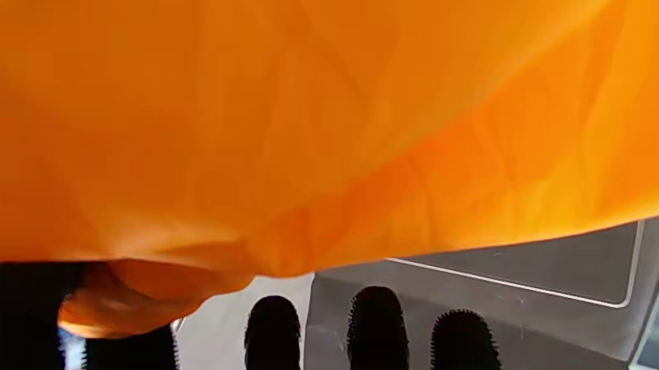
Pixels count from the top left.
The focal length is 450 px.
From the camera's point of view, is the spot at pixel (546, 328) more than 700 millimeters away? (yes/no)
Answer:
No.
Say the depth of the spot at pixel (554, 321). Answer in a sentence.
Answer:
The camera is 446 millimeters from the spot at pixel (554, 321).
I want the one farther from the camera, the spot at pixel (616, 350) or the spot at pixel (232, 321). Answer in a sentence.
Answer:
The more distant is the spot at pixel (232, 321).
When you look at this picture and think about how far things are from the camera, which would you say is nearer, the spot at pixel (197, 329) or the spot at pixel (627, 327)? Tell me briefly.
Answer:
Closer: the spot at pixel (627, 327)
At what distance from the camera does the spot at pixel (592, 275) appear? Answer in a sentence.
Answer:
The depth is 435 millimeters.
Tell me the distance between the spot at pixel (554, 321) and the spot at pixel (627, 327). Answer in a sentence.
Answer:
I'd say 59 millimeters.
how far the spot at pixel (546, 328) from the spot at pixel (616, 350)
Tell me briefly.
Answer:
Somewhere around 60 millimeters.
